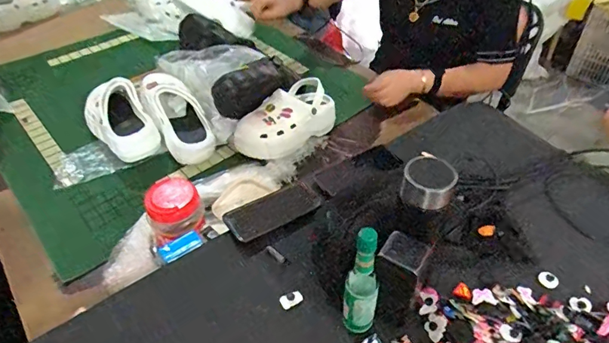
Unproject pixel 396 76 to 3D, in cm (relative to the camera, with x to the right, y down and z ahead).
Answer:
(22.3, -23.1, 107.7)

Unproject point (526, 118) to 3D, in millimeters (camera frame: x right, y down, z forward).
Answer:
(1053, -250, 2091)

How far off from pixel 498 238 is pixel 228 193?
0.474m

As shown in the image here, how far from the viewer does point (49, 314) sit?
28.80 inches

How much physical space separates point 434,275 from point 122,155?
680 mm

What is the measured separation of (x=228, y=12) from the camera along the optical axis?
4.141ft

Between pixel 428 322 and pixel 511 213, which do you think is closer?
pixel 428 322

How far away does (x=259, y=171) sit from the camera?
2.952 feet

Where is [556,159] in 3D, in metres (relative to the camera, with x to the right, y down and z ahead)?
(0.445, -0.021, 0.782)

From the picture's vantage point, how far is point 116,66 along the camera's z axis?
1.308m

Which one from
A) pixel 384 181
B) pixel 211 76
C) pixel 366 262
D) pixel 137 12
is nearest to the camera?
pixel 366 262

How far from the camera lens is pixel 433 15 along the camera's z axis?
3.758 ft

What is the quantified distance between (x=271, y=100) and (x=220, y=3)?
1.452ft

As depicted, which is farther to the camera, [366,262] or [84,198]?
[84,198]

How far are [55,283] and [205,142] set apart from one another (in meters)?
0.386

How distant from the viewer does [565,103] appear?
6.679ft

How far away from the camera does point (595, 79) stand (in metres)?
2.182

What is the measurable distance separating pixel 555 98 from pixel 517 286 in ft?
5.811

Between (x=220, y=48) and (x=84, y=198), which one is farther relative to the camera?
(x=220, y=48)

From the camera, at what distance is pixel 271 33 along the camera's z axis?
1.336 m

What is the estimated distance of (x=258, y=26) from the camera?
1295mm

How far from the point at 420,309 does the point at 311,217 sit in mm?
217

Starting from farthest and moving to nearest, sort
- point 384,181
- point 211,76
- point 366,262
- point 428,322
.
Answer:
point 211,76 → point 384,181 → point 428,322 → point 366,262
